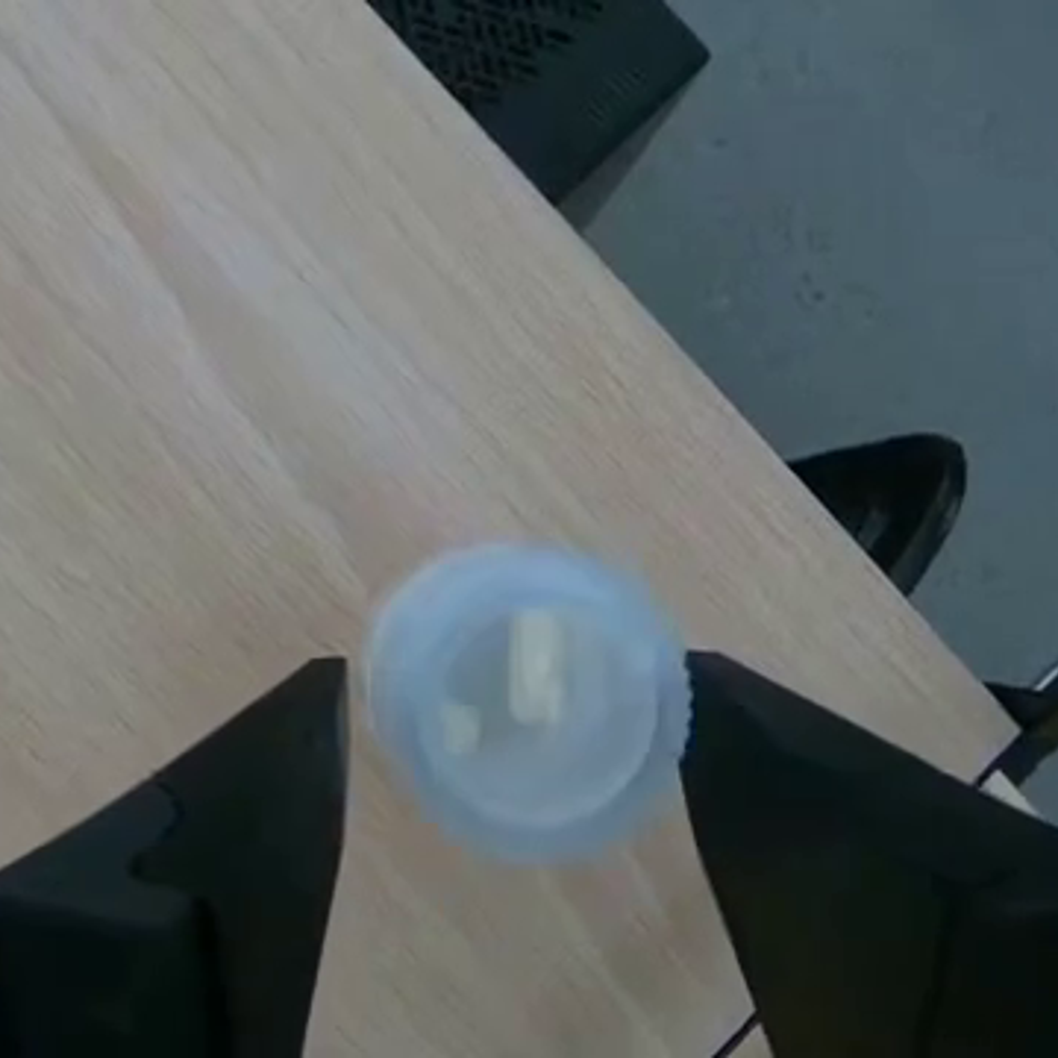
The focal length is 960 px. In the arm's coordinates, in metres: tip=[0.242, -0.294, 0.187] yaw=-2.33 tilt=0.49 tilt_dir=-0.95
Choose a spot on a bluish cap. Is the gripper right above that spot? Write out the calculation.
Bluish cap: at (524, 700)
Going straight down, the gripper lands at: (517, 699)
Offset right in the picture ~ -0.002 m
Offset up in the picture ~ 0.001 m
Picture right, in the arm's axes = (cos(yaw), sin(yaw)) = (cos(-2.33), sin(-2.33)) = (-0.688, -0.725)
Picture up, in the arm's axes = (-sin(yaw), cos(yaw)) = (0.725, -0.688)
Move = offset right * picture right + offset up * picture up = -0.002 * (-0.688, -0.725) + 0.001 * (0.725, -0.688) = (0.002, 0.001) m
Goal = tip + move = (0.242, -0.294) + (0.002, 0.001) = (0.244, -0.293) m
Distance to move = sqrt(0.002**2 + 0.001**2) = 0.002 m
Lined up (within 0.02 m)? 0.002 < 0.02, so yes
